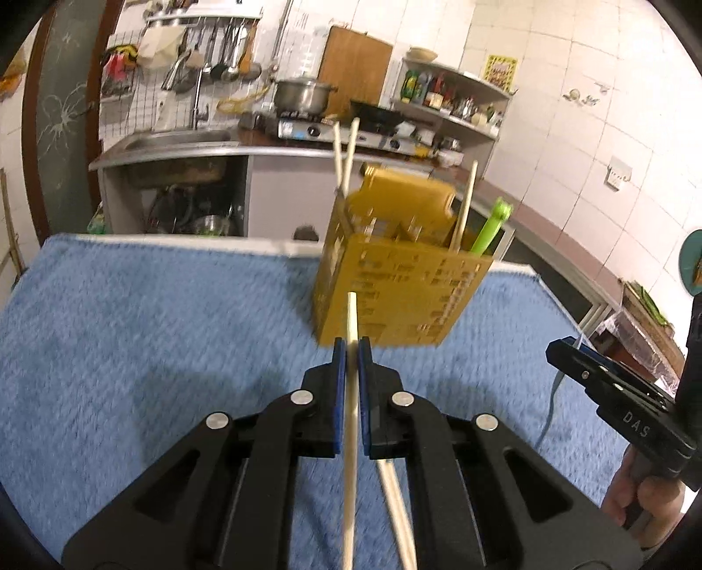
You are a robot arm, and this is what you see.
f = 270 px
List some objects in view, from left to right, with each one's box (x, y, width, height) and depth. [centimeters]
metal sink: [125, 130, 107, 20]; 76.9 cm
gas stove: [264, 115, 154, 41]; 89.0 cm
silver cooking pot: [274, 77, 63, 38]; 94.9 cm
wooden cutting board: [318, 26, 75, 90]; 121.6 cm
black wok: [350, 100, 54, 28]; 116.2 cm
corner shelf: [391, 99, 107, 42]; 170.8 cm
corner shelf: [403, 57, 109, 48]; 133.2 cm
green plastic stick: [470, 198, 43, 57]; 22.4 cm

